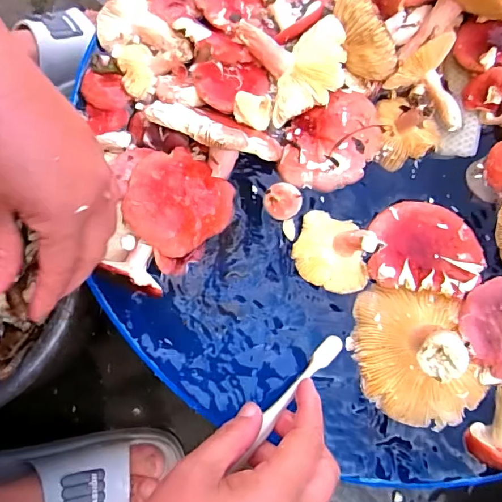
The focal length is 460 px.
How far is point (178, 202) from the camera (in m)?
0.353
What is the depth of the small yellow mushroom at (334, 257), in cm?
35.4
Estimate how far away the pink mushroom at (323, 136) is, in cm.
38.7
